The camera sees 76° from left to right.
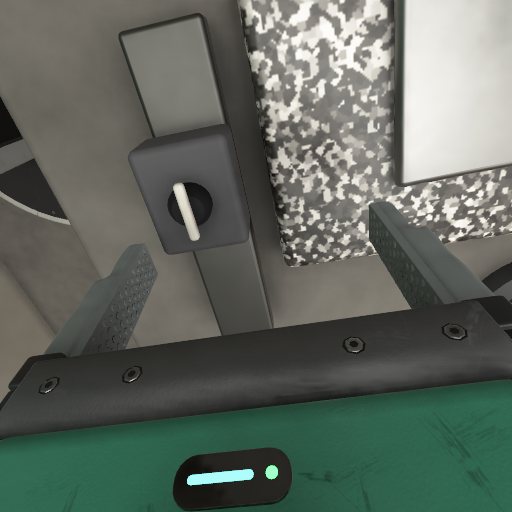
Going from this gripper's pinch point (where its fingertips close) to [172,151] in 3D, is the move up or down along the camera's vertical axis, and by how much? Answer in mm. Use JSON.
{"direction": "up", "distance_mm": 42}

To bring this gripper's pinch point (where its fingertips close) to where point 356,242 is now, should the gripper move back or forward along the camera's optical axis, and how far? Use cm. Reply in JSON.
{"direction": "forward", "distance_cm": 5.9}

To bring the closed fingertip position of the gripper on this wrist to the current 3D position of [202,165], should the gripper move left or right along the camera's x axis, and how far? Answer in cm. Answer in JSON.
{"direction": "left", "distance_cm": 2.6}

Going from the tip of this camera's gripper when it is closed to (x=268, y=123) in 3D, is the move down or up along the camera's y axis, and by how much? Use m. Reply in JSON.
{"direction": "up", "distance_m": 0.067}

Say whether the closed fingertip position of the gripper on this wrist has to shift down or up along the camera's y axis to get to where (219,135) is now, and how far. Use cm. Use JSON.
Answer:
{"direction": "up", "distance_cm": 4.9}

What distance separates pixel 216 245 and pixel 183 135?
0.196 ft

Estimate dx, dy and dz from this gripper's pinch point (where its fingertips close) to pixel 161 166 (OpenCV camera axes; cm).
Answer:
(-4.6, -3.6, -0.7)

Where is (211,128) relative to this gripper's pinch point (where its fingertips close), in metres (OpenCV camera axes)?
(-0.023, -0.058, 0.003)

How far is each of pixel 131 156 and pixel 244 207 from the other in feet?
0.204

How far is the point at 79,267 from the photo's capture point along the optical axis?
1213 millimetres

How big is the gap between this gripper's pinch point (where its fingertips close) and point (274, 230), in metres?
0.088

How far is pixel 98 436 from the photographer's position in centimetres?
6.3

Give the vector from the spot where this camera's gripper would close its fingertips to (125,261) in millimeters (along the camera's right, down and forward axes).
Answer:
(-61, 10, -15)

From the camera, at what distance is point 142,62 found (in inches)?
6.63

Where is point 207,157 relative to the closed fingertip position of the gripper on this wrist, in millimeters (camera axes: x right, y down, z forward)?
(-24, -39, -9)

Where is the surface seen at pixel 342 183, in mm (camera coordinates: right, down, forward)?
(54, -45, 201)

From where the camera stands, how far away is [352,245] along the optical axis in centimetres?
22.5

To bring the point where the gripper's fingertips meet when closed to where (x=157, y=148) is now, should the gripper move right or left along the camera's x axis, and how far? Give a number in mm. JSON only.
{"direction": "left", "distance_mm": 47}

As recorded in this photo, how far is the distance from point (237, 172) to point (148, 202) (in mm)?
49

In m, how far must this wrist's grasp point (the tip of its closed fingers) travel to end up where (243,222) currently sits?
0.016
